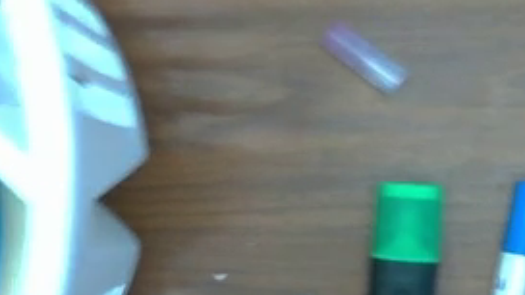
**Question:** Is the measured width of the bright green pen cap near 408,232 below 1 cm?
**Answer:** No.

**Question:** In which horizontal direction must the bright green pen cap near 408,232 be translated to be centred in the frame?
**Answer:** Left.

